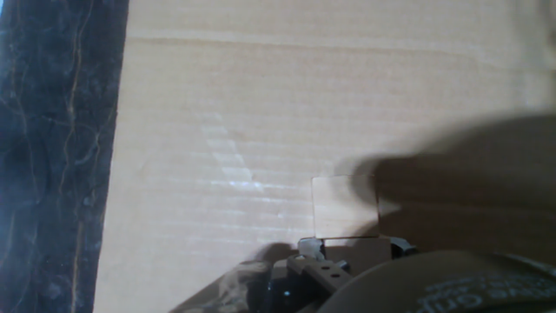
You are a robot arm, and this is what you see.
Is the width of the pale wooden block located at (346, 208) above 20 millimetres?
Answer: yes
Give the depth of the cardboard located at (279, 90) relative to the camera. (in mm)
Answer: 229 millimetres
